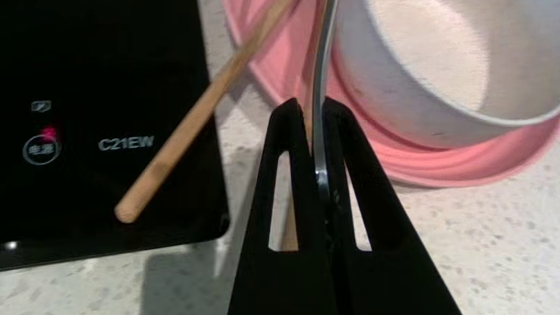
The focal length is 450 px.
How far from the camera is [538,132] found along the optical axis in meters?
0.219

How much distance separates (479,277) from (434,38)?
126 mm

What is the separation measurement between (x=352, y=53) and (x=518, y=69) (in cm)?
9.6

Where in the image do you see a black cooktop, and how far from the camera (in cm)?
(8,50), 19.2 cm

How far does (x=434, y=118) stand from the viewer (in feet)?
0.599

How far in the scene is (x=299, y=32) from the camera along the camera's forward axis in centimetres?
22.1

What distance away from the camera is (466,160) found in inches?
8.45

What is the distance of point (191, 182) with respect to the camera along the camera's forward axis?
0.194m

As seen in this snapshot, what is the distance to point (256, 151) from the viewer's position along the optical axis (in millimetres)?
213

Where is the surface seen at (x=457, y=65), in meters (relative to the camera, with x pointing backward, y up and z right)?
(-0.242, 0.050, 0.096)

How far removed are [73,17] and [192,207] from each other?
10.5 centimetres

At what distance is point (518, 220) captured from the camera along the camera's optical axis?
0.774 feet

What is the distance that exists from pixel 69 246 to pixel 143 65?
8.5 cm

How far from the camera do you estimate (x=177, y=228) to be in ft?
0.613

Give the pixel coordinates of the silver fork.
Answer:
[328,15]

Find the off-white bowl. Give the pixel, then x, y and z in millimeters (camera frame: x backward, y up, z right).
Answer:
(458, 15), at (-247, 80, 100)

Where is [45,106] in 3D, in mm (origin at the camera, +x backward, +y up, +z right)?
(-188, 22, -100)

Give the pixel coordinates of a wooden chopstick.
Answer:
(222, 84)
